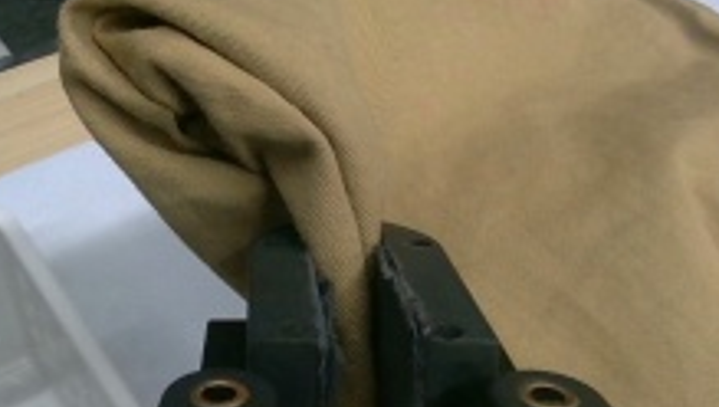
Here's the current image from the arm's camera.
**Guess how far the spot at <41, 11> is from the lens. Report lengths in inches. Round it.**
From where the picture was taken, the spot at <41, 11> is about 57 inches away.

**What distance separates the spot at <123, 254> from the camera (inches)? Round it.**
Relative to the camera, the spot at <123, 254> sits at a depth of 13 inches.

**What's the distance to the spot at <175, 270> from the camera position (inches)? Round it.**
The spot at <175, 270> is at a depth of 13 inches.

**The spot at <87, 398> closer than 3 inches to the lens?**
Nope

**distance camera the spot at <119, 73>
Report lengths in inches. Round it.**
Seen from the camera, the spot at <119, 73> lies at a depth of 4 inches.

